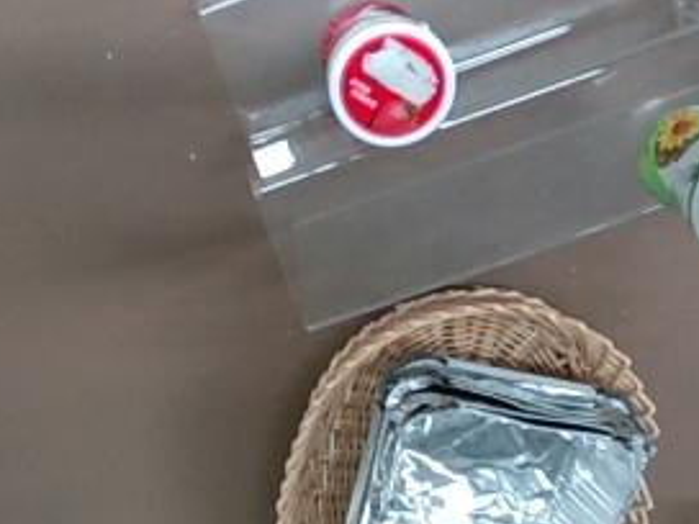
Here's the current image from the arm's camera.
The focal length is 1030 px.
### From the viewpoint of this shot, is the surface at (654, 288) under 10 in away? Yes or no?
No

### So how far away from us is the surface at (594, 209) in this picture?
~20.4 in

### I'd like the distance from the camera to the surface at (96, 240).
~24.0 in

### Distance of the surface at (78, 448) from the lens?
~25.9 in

